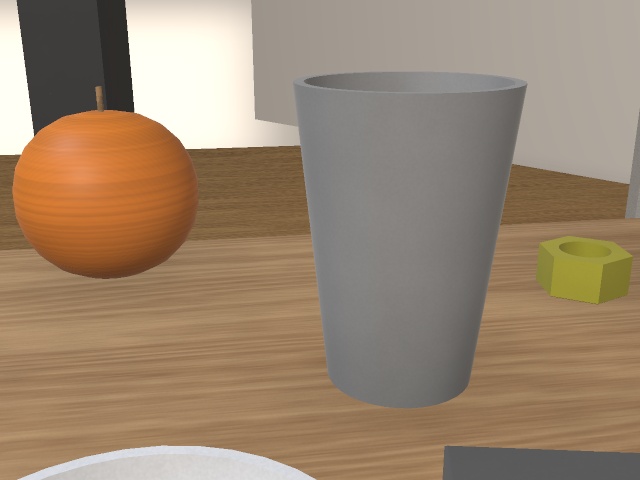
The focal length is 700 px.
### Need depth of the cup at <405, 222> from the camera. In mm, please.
183 millimeters

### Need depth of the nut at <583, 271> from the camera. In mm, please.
279 millimeters

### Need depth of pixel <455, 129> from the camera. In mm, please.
174 millimeters

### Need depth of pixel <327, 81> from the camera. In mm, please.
219 millimeters

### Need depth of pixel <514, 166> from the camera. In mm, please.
3811 millimeters

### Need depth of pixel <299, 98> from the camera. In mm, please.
192 millimeters

